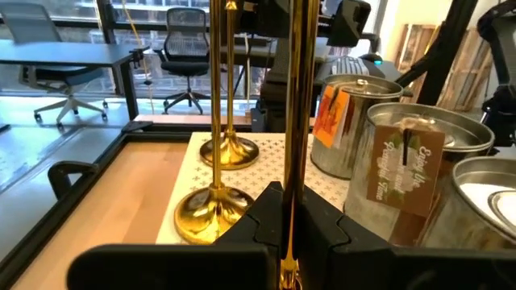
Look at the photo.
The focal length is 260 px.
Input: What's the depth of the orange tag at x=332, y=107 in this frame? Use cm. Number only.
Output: 23.6
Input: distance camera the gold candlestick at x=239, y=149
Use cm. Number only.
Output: 29.1
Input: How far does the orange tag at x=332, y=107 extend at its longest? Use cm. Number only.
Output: 4.8
